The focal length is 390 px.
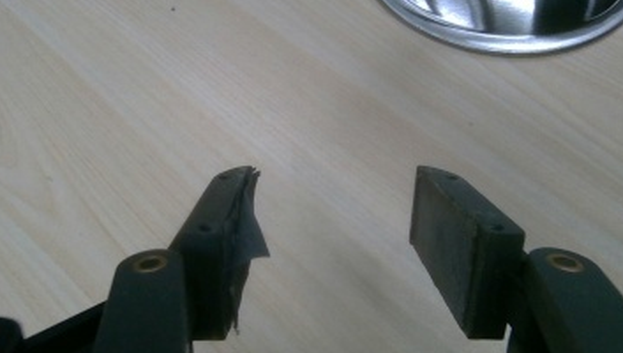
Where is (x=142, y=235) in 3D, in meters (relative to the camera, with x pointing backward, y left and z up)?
(-0.149, 0.067, -0.023)

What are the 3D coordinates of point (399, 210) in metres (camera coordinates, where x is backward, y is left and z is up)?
(-0.152, -0.034, -0.013)

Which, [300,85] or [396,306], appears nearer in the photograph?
[396,306]

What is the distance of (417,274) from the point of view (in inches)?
5.64

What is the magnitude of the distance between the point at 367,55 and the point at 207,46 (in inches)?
3.02

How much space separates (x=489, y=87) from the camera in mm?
171

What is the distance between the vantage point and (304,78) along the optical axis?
17.4 centimetres

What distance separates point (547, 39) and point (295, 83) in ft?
0.384

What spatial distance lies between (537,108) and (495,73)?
2.4 cm

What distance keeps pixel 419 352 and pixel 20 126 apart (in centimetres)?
19.1

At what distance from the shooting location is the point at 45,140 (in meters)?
0.165

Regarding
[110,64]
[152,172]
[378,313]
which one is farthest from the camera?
[110,64]

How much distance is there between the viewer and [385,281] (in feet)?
0.468

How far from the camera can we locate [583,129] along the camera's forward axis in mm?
163

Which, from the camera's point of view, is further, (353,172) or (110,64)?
(110,64)

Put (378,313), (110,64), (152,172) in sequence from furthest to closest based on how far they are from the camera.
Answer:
(110,64) > (152,172) > (378,313)

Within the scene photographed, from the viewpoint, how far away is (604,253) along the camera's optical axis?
14.6 centimetres

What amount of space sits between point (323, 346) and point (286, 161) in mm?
72

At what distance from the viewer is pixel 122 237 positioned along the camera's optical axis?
0.149 meters

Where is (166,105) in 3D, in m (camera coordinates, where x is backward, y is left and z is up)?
(-0.170, 0.065, 0.032)

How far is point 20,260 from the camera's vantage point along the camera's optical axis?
14.6cm

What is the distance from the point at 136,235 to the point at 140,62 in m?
0.084

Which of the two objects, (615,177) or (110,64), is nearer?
(615,177)
